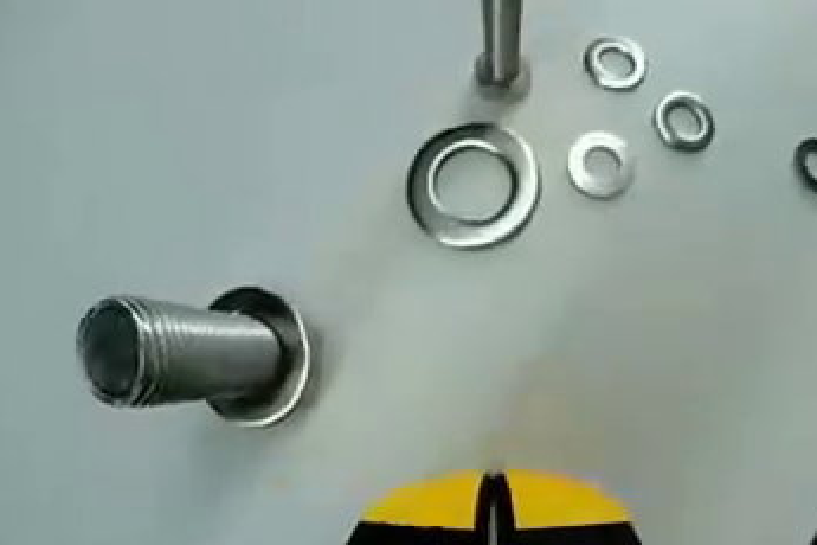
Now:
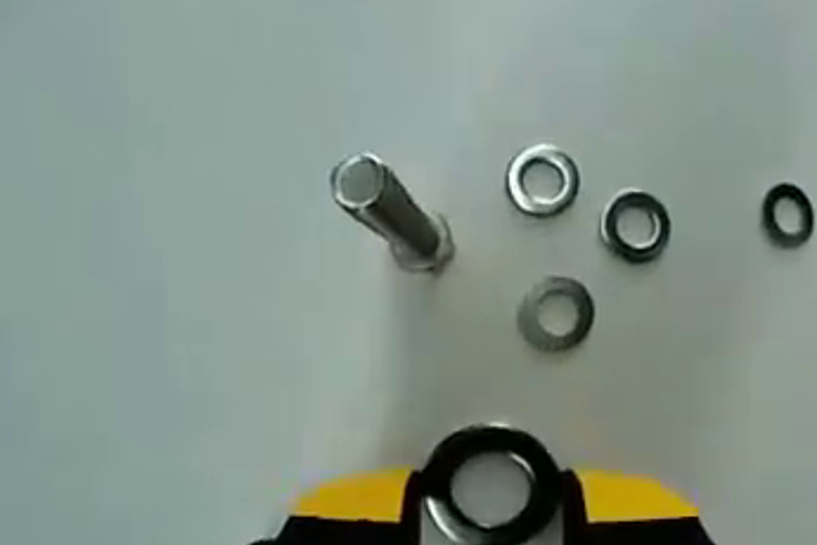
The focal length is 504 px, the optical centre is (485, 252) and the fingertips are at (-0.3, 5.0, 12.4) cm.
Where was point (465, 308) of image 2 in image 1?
[521, 136]
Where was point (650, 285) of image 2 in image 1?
[685, 175]
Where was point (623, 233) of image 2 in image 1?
[674, 123]
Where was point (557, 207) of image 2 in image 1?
[622, 87]
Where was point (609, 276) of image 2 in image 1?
[652, 153]
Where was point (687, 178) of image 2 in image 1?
[738, 104]
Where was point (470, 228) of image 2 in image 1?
[546, 76]
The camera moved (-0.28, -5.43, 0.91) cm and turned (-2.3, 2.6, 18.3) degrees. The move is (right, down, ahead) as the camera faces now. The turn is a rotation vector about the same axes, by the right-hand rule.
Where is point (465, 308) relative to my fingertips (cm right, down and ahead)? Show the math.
Same point in image 1: (521, 136)
Lens distortion: small
Without the rotation = (521, 136) rotated by (2.3, -2.6, -18.3) degrees = (457, 113)
Shift in y = 113 - 308 = -195 px
Pixels from centre = 113 - 252 = -139 px
Depth = (focal length * move down - pixels from centre * move ahead) / shift = (504 * (-5.43) - (-139) * 0.91) / (-195) = (-2736.72 - (-126.49)) / (-195) = -2610.23 / (-195) = 13.4 cm
Right of the camera = (x - centre x) * depth / focal length = (465 - 485) * 13.4 / 504 = -0.5 cm
Down from the camera = (y - centre y) * depth / focal length = (308 - 252) * 13.4 / 504 = 1.5 cm
From the fingertips = (right, down, depth) - fingertips = (-0.5, 1.5, 13.4) - (-0.3, 5.0, 12.4) = (-0.2, -3.5, 1.0) cm
Is that point where the fingertips would close? no
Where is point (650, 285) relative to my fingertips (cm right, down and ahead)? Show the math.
Same point in image 1: (685, 175)
Lens distortion: small
Without the rotation = (685, 175) rotated by (2.3, -2.6, -18.3) degrees = (624, 101)
Shift in y = 101 - 285 = -184 px
Pixels from centre = 101 - 252 = -151 px
Depth = (focal length * move down - pixels from centre * move ahead) / shift = (504 * (-5.43) - (-151) * 0.91) / (-184) = (-2736.72 - (-137.41)) / (-184) = -2599.31 / (-184) = 14.1 cm
Right of the camera ~ 4.8 cm
Down from the camera ~ 1.0 cm
From the fingertips = (right, down, depth) - fingertips = (4.8, 1.0, 14.1) - (-0.3, 5.0, 12.4) = (5.1, -4.0, 1.7) cm
Is that point where the fingertips would close? no
